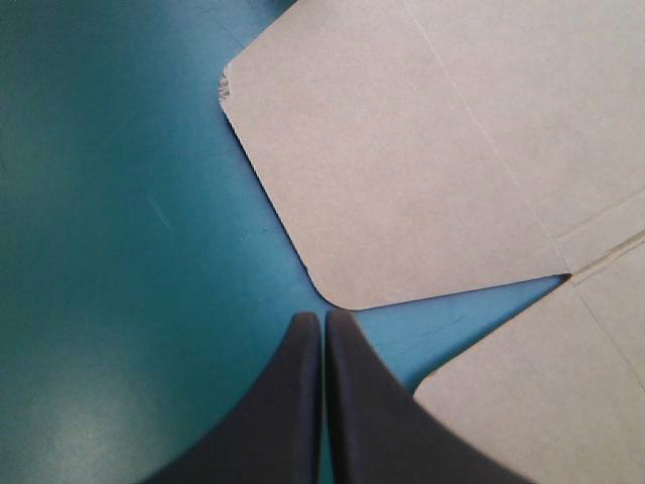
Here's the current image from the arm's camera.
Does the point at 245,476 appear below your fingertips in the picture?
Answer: yes
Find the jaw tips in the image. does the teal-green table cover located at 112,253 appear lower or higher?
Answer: higher
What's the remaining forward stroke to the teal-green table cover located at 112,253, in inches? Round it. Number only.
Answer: 4
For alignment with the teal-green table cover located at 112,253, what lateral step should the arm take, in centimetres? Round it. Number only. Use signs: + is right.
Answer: -9
